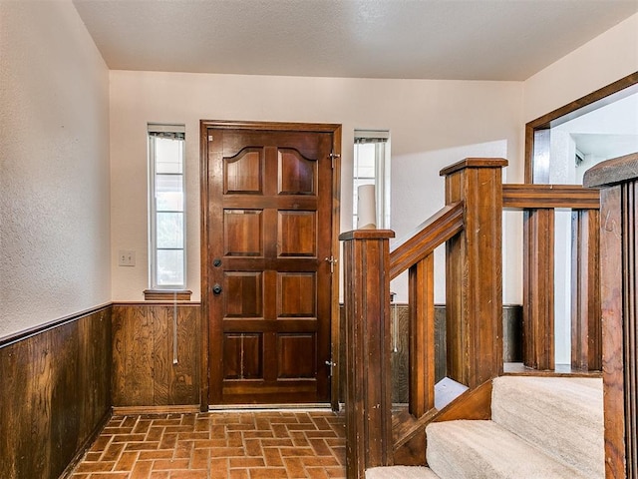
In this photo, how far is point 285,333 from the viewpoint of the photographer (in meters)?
3.75

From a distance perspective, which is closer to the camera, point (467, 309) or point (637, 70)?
point (467, 309)

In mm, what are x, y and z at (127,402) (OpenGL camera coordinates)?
(-1391, -1182, -3584)

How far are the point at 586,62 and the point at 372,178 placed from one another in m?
1.64

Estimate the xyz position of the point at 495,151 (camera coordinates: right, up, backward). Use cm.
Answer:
(140, 70, -391)

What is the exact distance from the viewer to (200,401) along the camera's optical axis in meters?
3.64

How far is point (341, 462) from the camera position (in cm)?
275

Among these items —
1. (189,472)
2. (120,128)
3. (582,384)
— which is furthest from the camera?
(120,128)

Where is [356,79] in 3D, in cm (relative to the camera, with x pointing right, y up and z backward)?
(29, 123, -380)

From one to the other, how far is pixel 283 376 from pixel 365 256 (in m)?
2.09

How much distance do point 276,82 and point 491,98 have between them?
169 centimetres

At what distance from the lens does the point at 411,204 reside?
12.6 ft

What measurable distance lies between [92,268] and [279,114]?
172cm

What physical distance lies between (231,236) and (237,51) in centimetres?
130

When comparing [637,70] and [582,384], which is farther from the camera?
[637,70]

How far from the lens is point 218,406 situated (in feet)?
12.0

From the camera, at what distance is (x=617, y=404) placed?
2.66 feet

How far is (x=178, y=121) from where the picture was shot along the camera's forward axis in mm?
3668

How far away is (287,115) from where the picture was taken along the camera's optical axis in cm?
375

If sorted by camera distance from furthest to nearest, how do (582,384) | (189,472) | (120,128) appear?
(120,128), (189,472), (582,384)

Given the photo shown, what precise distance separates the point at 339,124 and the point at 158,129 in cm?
136

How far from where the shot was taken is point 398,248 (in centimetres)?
198
